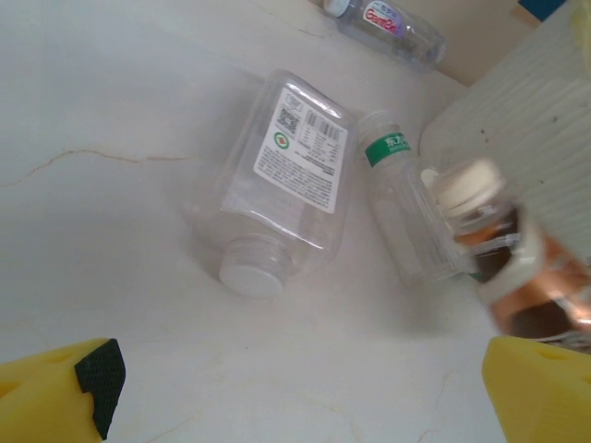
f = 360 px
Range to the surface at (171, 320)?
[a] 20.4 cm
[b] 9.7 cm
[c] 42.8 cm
[a]
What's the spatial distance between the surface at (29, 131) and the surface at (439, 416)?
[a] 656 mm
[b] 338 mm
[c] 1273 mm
[b]
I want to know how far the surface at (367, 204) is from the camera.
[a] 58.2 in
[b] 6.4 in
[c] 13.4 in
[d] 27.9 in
[c]
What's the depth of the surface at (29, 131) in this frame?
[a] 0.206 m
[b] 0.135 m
[a]
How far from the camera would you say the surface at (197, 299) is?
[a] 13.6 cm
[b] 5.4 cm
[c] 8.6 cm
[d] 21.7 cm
[d]
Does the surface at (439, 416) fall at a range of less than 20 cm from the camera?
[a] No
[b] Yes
[a]
